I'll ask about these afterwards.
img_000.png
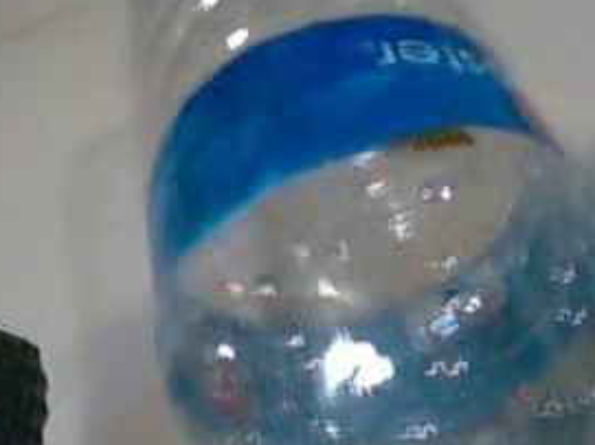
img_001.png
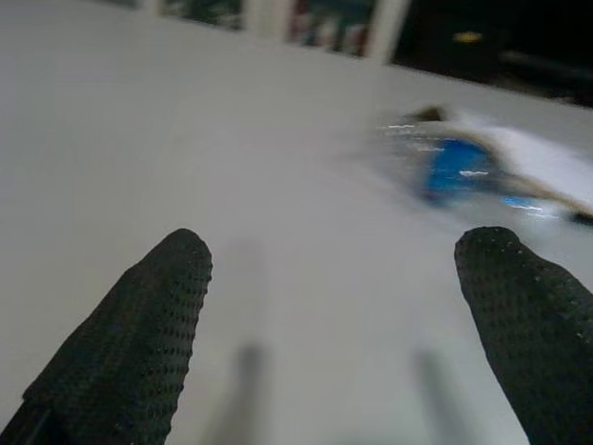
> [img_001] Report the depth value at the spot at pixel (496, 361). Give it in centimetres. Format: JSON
{"estimate_cm": 8.1}
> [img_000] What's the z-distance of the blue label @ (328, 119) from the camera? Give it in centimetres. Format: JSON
{"estimate_cm": 9.2}
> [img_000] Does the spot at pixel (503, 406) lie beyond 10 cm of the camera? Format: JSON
{"estimate": false}
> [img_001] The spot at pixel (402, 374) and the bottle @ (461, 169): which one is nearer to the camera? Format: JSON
{"estimate": "spot at pixel (402, 374)"}
